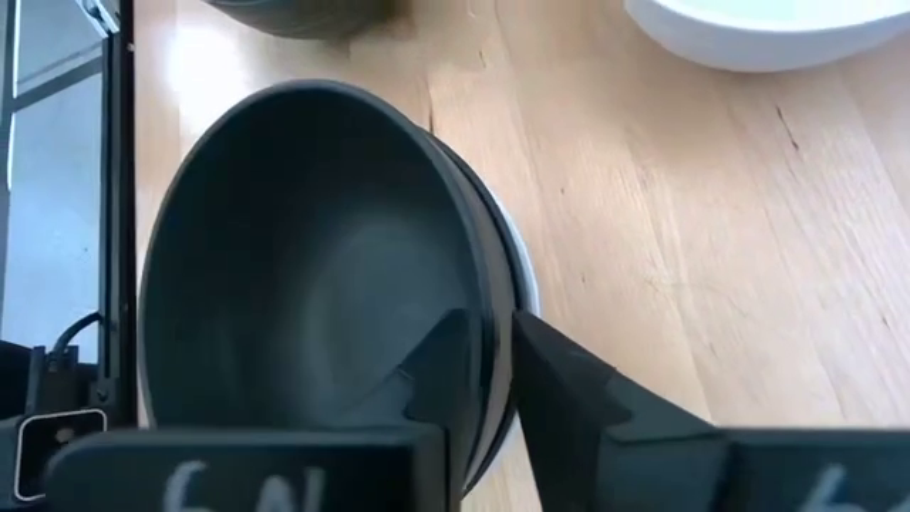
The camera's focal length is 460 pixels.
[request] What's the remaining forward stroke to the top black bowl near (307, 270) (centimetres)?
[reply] Estimated 6.2 centimetres.
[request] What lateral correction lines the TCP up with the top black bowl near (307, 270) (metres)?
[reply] Best guess: 0.064 metres to the left.
